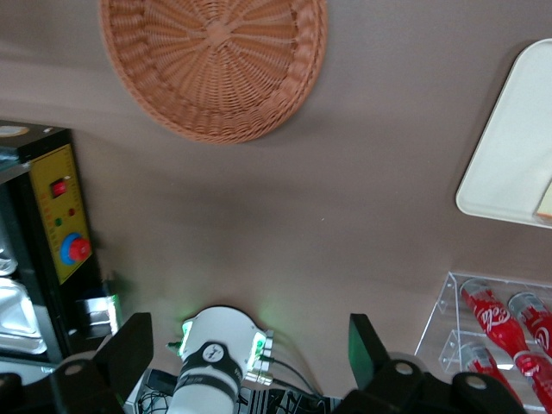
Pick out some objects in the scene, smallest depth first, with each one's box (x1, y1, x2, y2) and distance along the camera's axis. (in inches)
1. round wicker basket: [101, 0, 327, 143], 19.2 in
2. white tray: [456, 39, 552, 228], 20.8 in
3. red Coca-Cola bottle: [460, 279, 529, 359], 21.4 in
4. red Coca-Cola bottle: [461, 342, 523, 405], 22.6 in
5. red Coca-Cola bottle: [508, 292, 552, 357], 23.9 in
6. clear acrylic organizer: [416, 273, 552, 414], 26.8 in

